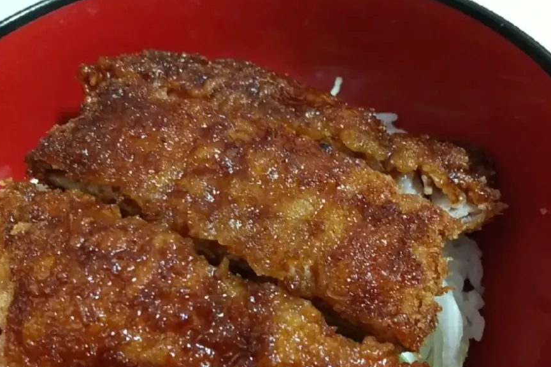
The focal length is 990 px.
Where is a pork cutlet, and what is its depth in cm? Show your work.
Position in the image: (260, 183)
Edges: (88, 95), (443, 278)
Size in the image = √((443 − 88)² + (278 − 95)²) = 399 px
Real size ≈ 8.5 cm
Distance from the camera = focal length × real size ÷ size in the image = 990 × 8.5 ÷ 399 = 21.1 cm
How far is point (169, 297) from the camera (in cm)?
19.5
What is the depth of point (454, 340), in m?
0.222
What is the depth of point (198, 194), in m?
0.209
